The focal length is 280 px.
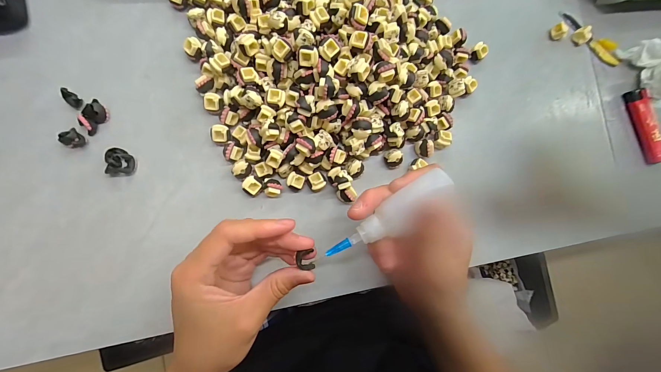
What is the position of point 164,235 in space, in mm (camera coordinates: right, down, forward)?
(-139, 42, 236)

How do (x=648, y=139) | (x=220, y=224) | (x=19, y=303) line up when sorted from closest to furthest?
1. (x=220, y=224)
2. (x=19, y=303)
3. (x=648, y=139)

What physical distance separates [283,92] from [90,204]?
0.182m

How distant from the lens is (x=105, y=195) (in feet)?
0.761

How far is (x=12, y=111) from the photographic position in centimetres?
22.6

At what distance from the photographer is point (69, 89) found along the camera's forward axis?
0.753ft

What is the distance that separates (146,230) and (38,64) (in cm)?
16.2

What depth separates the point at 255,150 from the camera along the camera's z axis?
240 millimetres

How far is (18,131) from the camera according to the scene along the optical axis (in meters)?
0.227

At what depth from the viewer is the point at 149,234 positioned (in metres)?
0.234

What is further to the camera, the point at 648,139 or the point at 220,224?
the point at 648,139

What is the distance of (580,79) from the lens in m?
0.299

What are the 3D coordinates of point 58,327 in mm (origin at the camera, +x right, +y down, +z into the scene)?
(-210, 109, 218)

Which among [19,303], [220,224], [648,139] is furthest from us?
[648,139]

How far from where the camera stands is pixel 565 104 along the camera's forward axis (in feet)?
0.962

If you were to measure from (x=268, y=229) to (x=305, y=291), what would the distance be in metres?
0.101

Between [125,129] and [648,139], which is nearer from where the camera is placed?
[125,129]

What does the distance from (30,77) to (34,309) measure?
185 millimetres

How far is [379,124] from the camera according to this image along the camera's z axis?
237 mm

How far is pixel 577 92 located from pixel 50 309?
52.2cm

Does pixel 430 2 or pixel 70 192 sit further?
pixel 430 2

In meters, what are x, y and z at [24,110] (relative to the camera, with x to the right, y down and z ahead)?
(-0.247, -0.061, 0.228)

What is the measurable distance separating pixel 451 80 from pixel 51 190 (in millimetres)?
353
